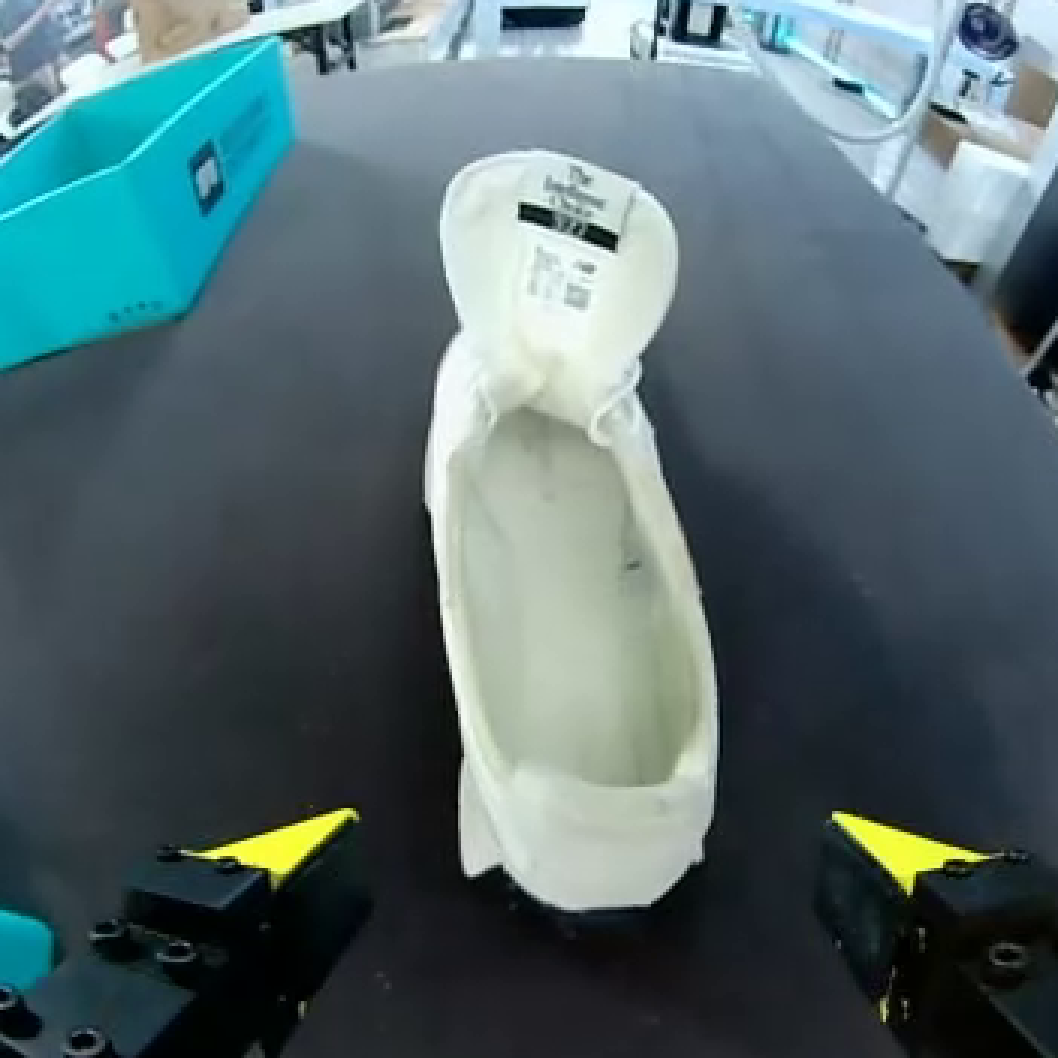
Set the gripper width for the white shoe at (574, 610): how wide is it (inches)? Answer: 2.9 inches
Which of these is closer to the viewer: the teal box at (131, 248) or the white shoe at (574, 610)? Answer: the white shoe
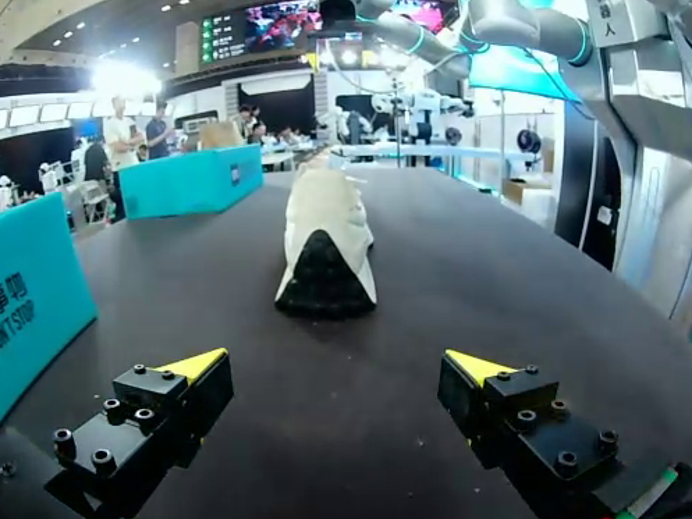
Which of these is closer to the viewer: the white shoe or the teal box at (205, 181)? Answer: the white shoe
